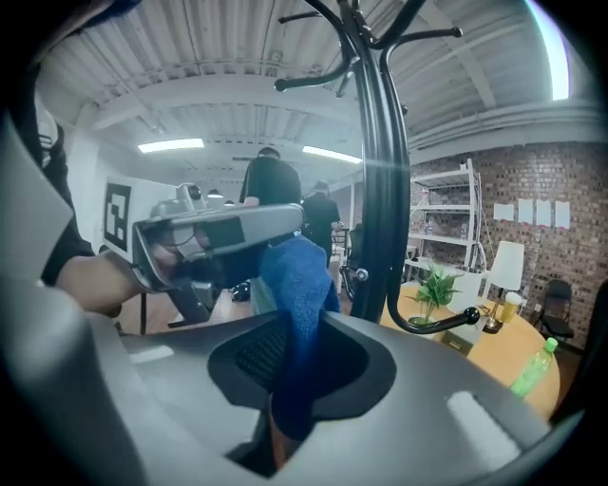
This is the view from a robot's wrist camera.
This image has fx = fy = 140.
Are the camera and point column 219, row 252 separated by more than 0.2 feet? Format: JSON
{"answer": true}
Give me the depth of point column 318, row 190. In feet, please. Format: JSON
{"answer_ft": 5.6}
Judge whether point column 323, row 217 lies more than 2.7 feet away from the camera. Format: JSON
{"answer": true}
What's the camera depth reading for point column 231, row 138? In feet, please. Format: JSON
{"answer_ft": 8.2}
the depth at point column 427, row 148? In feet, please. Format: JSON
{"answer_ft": 6.1}
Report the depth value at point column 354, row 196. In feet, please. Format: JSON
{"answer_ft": 13.0}
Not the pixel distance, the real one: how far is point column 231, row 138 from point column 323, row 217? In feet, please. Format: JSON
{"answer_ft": 9.2}
